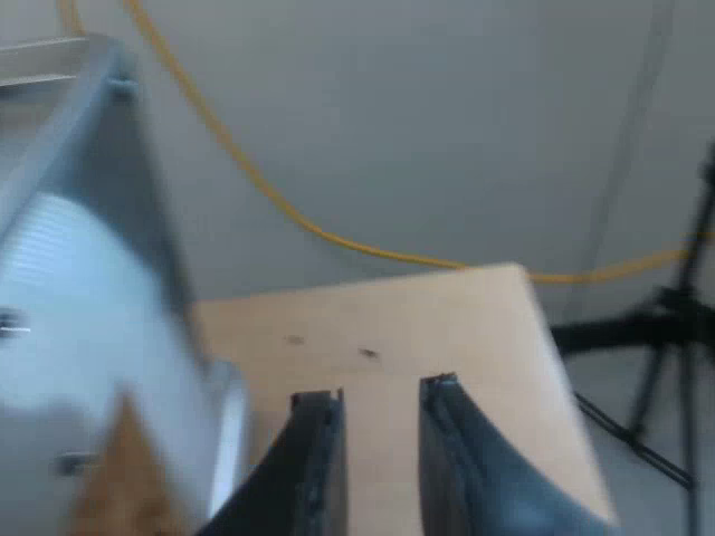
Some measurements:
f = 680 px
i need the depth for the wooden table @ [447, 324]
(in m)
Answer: About 0.640m.
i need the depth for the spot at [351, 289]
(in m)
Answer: About 0.689m.
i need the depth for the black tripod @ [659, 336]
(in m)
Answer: About 1.215m.
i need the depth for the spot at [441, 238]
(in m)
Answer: About 1.321m.
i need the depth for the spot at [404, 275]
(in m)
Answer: About 1.364m.
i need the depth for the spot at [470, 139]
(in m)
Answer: About 1.177m.
